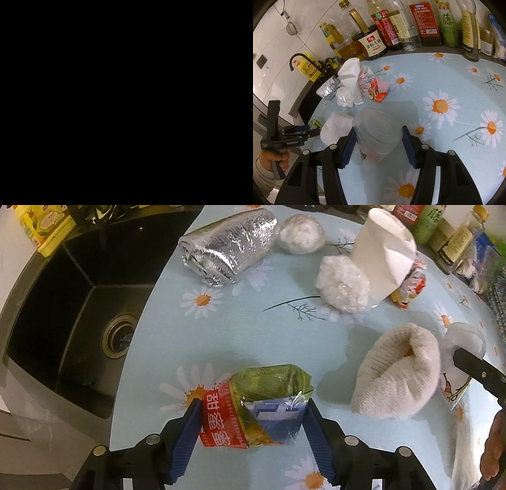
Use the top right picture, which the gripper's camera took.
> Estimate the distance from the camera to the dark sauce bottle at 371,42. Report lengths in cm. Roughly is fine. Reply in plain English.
The depth is 27 centimeters.
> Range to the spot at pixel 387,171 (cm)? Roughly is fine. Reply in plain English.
12 centimeters or so.
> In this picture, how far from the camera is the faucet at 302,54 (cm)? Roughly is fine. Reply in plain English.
The depth is 44 centimeters.
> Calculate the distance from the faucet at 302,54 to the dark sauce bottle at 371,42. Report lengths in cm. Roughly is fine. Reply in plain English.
I get 54 centimeters.
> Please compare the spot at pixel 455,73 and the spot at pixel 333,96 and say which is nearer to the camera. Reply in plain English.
That would be the spot at pixel 455,73.
